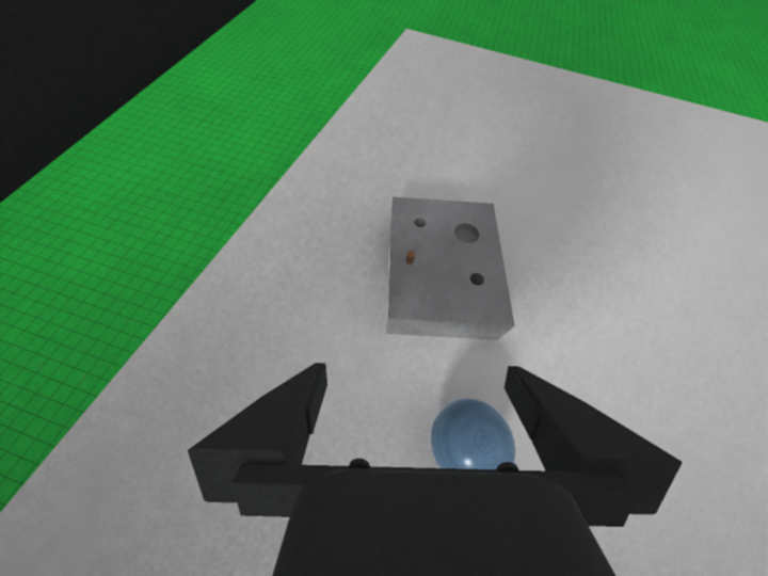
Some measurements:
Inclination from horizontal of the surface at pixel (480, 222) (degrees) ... 1
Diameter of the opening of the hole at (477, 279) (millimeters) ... 9
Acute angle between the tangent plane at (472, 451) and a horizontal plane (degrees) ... 22
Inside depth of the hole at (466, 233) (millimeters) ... 6
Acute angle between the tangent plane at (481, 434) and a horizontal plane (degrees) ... 9
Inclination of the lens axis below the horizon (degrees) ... 62
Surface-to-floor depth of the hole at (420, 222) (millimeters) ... 7
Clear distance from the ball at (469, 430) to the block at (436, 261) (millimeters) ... 40
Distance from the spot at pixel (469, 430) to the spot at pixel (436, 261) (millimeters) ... 97
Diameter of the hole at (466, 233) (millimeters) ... 17
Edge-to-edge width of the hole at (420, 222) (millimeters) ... 8
